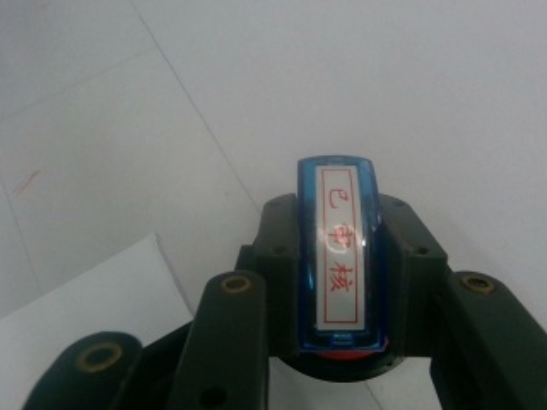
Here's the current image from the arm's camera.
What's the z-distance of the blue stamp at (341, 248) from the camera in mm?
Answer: 83 mm.
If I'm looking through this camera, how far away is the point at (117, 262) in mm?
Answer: 158 mm.
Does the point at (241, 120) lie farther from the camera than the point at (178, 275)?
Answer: Yes.
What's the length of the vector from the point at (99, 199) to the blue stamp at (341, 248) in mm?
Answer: 126 mm.
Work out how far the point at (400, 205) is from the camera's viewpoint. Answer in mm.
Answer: 98 mm.
